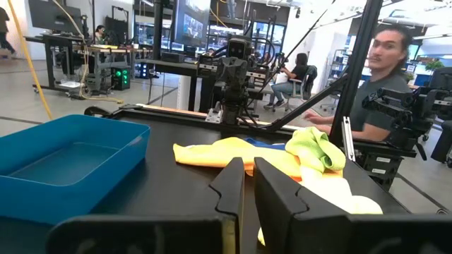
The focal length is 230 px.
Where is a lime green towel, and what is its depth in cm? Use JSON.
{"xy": [320, 156], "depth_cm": 50.0}
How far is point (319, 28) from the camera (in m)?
4.510
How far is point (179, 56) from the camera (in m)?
1.393
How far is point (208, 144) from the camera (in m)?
0.619
